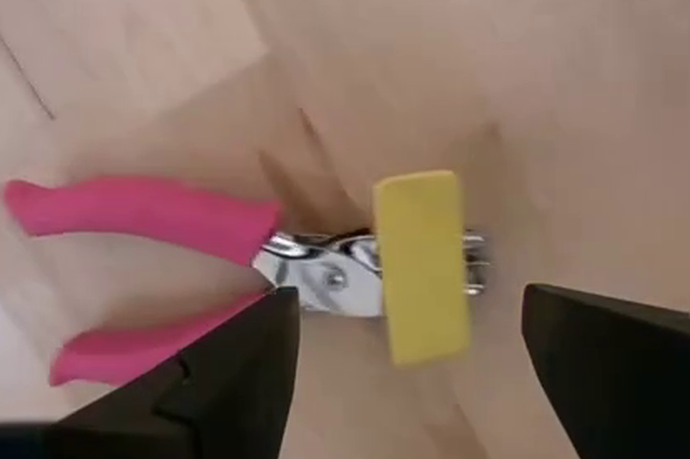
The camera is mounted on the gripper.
How wide does the hand have to open to take the tiny yellow block? I need it in centimeters. No need to be exact. 2
What length does the tiny yellow block have? I need it in centimeters. No need to be exact. 5
